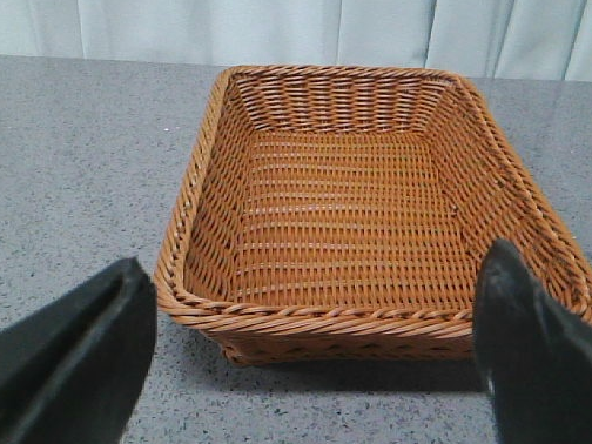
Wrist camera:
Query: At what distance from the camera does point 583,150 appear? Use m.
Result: 0.578 meters or so.
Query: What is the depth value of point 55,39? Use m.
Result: Estimated at 0.704 meters.
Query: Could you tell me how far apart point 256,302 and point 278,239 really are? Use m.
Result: Best guess: 0.066 meters.
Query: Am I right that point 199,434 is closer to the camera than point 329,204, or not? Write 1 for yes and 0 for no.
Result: 1
